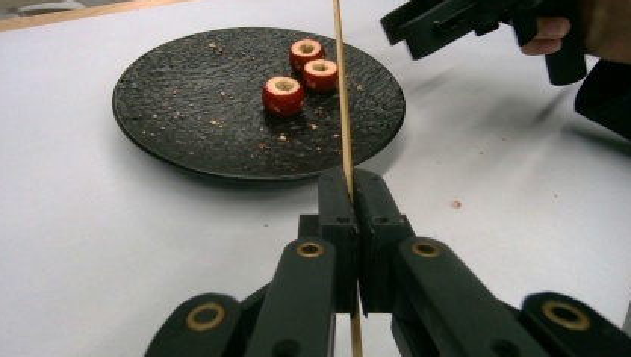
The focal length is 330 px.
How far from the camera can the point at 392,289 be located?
76 millimetres

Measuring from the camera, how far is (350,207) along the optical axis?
0.281ft

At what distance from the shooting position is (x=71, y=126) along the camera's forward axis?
229mm

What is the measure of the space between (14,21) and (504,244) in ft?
1.68

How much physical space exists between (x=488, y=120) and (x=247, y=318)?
283mm

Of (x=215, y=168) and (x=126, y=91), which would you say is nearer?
(x=215, y=168)

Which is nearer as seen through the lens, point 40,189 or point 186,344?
point 186,344

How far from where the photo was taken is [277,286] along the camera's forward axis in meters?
0.06

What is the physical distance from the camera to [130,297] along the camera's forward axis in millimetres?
149

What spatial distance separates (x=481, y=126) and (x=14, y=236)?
0.32m

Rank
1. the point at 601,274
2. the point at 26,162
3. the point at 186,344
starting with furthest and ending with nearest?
1. the point at 26,162
2. the point at 601,274
3. the point at 186,344

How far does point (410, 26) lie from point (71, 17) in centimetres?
39.2

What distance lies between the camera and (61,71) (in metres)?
0.28

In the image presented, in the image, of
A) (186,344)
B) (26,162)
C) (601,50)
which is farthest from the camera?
(601,50)

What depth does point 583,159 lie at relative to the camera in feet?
0.83

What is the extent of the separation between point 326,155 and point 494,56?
0.29m

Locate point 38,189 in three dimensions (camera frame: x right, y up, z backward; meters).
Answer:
(-0.159, -0.006, -0.187)

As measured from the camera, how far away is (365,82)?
27.3 centimetres

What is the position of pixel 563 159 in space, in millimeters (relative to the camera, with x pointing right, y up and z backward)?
(190, 15, -250)

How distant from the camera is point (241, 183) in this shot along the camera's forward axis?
8.03 inches

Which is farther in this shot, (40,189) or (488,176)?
(488,176)

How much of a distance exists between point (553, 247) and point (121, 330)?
0.23 metres

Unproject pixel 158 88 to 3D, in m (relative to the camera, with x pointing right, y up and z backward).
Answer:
(-0.115, 0.066, -0.240)
